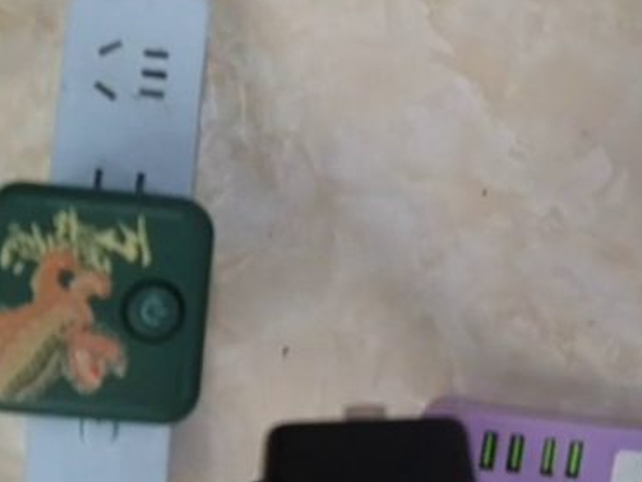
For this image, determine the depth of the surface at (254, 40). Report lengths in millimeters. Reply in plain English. The z-distance from the camera to the surface at (254, 40) is 302 millimeters.
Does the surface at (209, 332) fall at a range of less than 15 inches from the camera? yes
